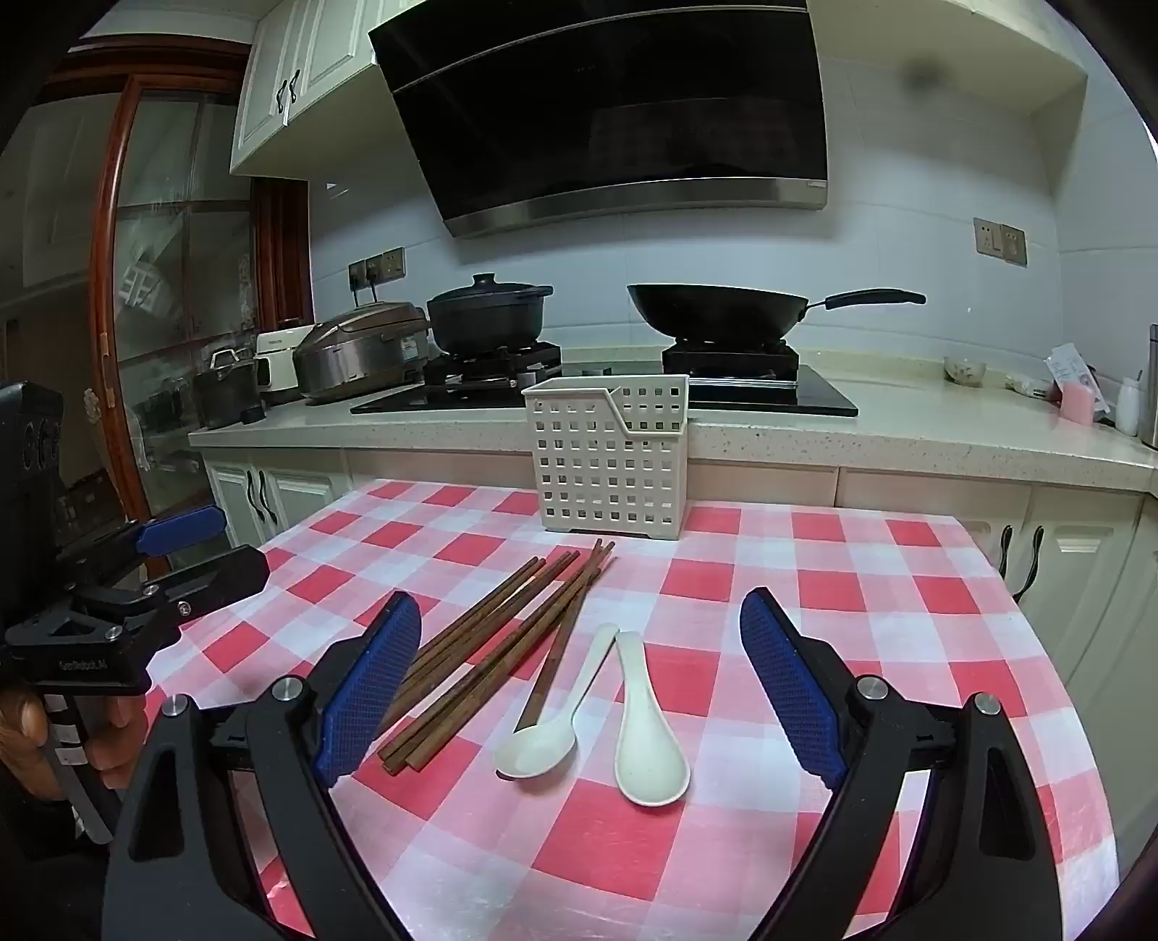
**Question:** Before I do anything, I need to know how wide the white perforated utensil basket is. [centimeters] Tell me briefly.
**Answer:** About 14.6 centimetres.

**Question:** For the white perforated utensil basket and the red-and-white checked cloth, which is farther from the camera? Answer in a sentence.
**Answer:** The white perforated utensil basket sits farther back.

